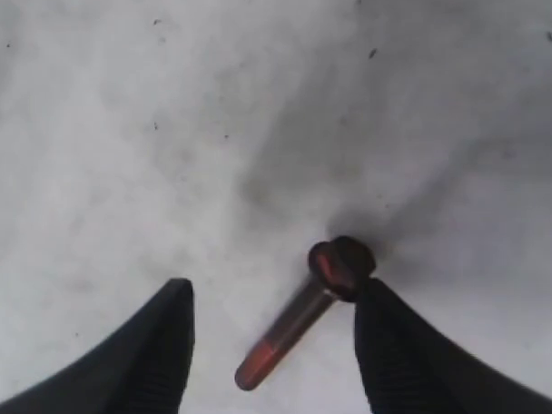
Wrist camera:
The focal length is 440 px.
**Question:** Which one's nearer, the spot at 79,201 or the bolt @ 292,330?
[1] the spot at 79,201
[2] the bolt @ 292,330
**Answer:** 2

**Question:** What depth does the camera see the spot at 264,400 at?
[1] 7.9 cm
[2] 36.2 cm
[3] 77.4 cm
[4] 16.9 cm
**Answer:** 4

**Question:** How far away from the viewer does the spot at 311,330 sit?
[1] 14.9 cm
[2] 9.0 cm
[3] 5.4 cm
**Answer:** 1

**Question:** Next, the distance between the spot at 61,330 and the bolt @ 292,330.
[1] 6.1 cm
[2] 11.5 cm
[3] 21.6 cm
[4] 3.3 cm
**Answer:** 2

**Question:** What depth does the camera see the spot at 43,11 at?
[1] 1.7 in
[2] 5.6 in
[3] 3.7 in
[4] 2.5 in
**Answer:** 2

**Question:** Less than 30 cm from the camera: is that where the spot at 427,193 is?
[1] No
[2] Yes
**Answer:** 2

